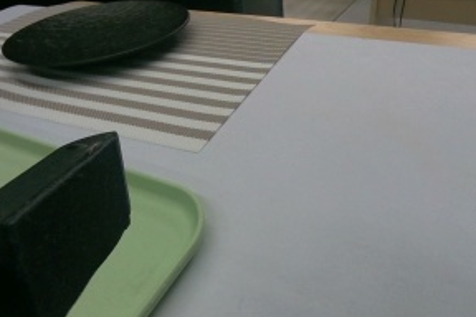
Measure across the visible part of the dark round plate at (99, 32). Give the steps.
Actual size ≈ 20.6 cm
Opposite edges: (2, 52), (188, 15)
Size in pixels = sqrt((188 - 2)^2 + (52 - 15)^2) = 190 px
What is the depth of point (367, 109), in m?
0.295
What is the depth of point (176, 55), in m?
0.403
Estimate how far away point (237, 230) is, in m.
0.205
